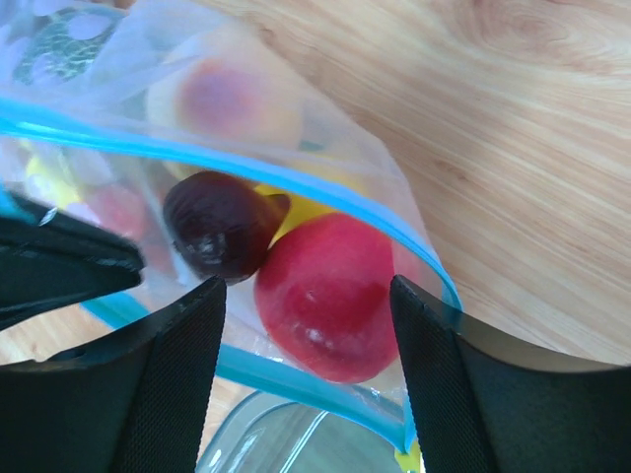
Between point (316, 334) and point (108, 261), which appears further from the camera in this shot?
point (316, 334)

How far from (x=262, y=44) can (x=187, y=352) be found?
276mm

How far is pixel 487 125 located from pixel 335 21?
139 mm

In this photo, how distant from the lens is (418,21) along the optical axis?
0.875 feet

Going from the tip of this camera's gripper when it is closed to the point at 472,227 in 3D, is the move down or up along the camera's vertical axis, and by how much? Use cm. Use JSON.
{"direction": "up", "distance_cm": 2.5}

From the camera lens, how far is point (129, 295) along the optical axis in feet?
0.92

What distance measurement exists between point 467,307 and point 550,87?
0.487 ft

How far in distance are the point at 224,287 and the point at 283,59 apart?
0.22m

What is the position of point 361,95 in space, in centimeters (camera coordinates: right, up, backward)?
(3.7, 10.2, -27.9)

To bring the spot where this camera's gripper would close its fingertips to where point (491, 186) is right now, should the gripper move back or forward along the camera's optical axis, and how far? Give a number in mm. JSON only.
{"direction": "forward", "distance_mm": 96}

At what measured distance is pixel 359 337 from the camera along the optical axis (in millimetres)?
149

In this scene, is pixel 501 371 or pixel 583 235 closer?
pixel 501 371

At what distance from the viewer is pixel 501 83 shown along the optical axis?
24.6cm

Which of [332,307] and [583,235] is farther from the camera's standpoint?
[583,235]

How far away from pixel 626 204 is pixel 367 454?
0.23 m

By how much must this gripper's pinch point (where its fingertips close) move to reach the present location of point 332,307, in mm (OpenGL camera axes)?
(9, -8, 1)

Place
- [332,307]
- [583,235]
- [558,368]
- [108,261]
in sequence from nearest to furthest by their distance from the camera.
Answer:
[558,368] < [108,261] < [332,307] < [583,235]

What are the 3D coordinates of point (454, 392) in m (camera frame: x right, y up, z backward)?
(0.032, -0.036, -0.086)

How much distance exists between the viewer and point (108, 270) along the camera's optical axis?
0.10 meters

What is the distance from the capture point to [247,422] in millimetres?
299

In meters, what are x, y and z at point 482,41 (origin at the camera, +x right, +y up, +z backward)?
(0.114, 0.128, -0.251)

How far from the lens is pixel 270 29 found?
0.31 meters

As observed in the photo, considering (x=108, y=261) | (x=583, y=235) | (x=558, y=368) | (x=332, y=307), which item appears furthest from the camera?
(x=583, y=235)

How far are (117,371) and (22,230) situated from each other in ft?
0.14

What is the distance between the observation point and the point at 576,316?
0.23m

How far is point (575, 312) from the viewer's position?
226mm

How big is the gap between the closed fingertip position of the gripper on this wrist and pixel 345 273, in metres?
0.02
